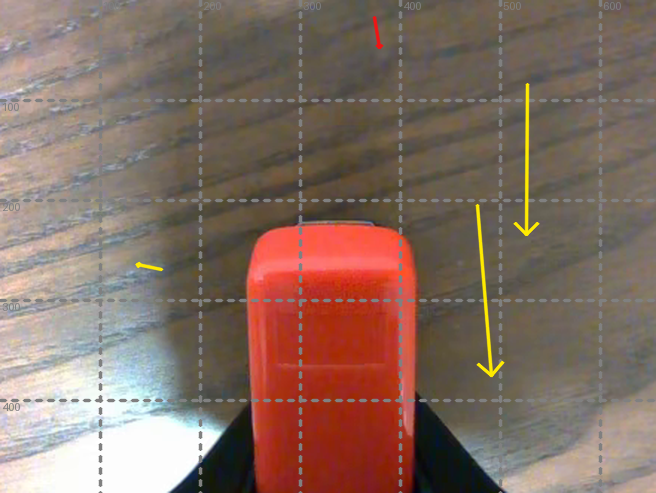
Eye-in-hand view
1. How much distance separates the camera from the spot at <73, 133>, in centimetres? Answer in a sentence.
The camera is 9.1 cm from the spot at <73, 133>.
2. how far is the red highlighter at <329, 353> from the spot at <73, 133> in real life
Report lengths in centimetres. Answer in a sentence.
It's about 6.6 cm.
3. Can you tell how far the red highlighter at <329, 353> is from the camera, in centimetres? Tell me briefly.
Looks like 6.3 cm.
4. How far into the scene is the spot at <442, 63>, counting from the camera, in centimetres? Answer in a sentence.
It's roughly 9.0 cm from the lens.
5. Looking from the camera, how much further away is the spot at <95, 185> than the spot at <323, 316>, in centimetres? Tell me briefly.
Roughly 3.0 cm.
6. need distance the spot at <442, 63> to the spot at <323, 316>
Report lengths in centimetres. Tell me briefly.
Looks like 5.6 cm.
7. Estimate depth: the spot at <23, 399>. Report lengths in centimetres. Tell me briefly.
About 10.0 cm from the camera.
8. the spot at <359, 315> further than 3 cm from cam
yes
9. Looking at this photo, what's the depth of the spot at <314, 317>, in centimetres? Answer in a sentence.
The depth is 6.3 cm.
